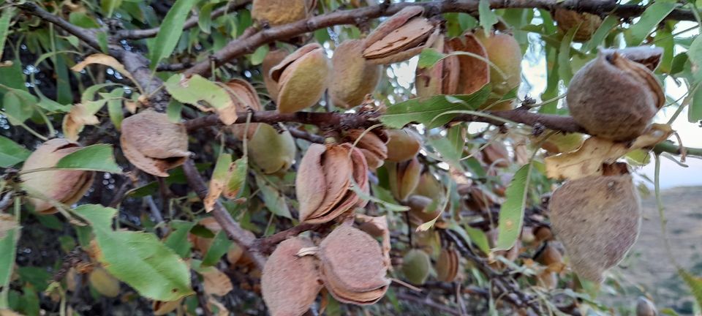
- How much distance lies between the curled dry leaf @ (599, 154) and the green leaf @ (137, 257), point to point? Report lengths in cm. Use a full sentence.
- The 3D distance between the curled dry leaf @ (599, 154) and the green leaf @ (137, 257) comes to 18.3 cm.
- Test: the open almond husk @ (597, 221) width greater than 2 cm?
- Yes.
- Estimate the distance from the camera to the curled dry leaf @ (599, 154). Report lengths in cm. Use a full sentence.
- The distance from the camera to the curled dry leaf @ (599, 154) is 22.8 cm.
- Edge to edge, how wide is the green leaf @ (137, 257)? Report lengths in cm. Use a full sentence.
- The span of the green leaf @ (137, 257) from edge to edge is 2.2 cm.
